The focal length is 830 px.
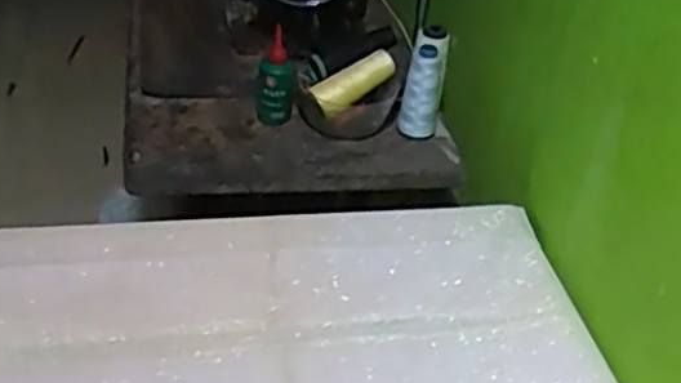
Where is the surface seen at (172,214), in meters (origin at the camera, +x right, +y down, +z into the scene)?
(-0.176, 0.025, 0.880)

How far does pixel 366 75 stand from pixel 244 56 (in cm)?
18.8

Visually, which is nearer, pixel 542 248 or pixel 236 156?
pixel 542 248

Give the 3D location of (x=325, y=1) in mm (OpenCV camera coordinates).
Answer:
(-18, -232, 1026)

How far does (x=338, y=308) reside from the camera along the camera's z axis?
30.21 inches

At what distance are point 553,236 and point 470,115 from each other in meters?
0.226

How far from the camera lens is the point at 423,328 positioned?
2.476 feet

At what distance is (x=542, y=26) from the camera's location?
839 mm

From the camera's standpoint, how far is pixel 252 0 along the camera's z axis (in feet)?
3.817

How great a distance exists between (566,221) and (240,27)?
0.502 m

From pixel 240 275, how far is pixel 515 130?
1.098ft

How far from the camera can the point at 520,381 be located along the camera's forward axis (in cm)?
71.3

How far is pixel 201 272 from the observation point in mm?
795

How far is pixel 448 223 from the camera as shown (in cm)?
86.0

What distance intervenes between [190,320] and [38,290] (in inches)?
5.39

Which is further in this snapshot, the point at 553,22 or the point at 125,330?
the point at 553,22

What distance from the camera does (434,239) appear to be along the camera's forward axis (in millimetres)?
839

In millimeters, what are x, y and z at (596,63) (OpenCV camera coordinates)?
(230, -115, 743)

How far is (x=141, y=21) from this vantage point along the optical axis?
1108 mm

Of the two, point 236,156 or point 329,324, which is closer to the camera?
point 329,324

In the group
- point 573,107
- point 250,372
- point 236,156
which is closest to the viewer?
point 250,372

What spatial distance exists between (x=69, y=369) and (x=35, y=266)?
11.9 cm

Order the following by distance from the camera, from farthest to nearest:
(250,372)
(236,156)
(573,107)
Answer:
(236,156) → (573,107) → (250,372)
